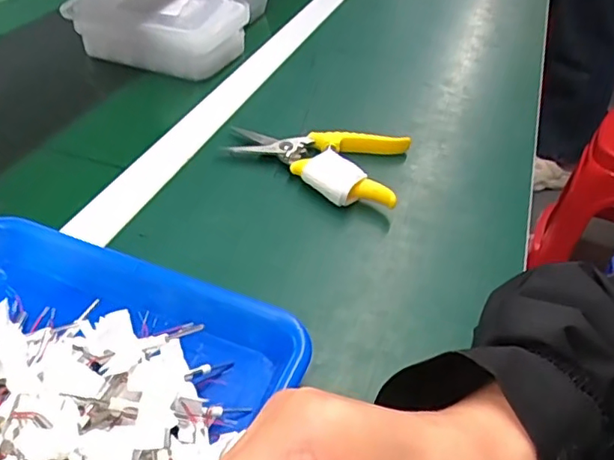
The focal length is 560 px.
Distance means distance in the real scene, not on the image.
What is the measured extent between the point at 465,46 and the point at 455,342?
0.52 meters

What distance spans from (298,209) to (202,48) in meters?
0.24

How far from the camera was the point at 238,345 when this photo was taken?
0.35 meters

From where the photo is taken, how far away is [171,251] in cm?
42.1

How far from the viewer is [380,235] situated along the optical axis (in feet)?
1.47

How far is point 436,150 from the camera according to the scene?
1.791ft

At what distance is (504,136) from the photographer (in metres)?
0.57

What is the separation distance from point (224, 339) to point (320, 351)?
6.1 centimetres

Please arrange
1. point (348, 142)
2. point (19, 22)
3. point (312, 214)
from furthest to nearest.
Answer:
point (19, 22) → point (348, 142) → point (312, 214)

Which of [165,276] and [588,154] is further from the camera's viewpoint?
[588,154]

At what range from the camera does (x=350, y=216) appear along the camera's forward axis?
0.46m

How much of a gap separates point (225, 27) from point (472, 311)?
0.43 m

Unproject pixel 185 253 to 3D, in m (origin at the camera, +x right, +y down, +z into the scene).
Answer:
(-0.091, 0.018, 0.421)

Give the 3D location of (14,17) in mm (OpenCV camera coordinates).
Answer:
(-579, -421, 1111)

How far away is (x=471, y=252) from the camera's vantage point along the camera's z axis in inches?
17.10

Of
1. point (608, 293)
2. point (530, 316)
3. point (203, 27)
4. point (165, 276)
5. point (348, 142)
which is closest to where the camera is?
point (530, 316)

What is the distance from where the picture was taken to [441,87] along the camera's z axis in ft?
2.14

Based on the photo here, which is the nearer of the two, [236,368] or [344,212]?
[236,368]

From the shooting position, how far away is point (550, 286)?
0.32 metres

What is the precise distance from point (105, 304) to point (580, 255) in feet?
4.98

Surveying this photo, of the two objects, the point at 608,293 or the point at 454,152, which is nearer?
the point at 608,293

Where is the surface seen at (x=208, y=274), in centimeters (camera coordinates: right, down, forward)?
(-7.2, 3.2, 41.0)

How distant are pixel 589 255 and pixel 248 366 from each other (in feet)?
4.86
